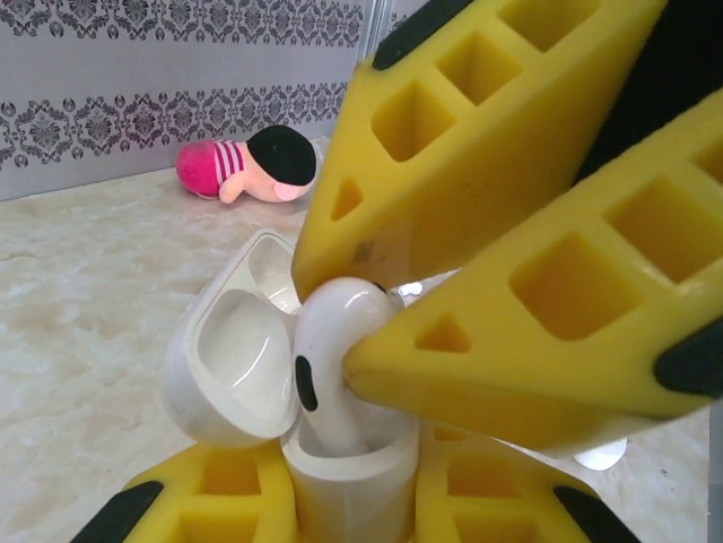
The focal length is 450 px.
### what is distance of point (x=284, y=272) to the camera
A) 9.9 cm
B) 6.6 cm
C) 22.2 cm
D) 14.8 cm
A

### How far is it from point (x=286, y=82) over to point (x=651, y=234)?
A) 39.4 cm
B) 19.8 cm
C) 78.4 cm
C

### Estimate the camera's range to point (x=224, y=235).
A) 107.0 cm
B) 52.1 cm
B

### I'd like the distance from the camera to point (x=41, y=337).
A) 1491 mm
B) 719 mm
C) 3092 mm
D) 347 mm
D

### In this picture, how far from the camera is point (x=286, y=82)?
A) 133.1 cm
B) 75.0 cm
B

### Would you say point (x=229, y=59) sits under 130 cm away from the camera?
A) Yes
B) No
A

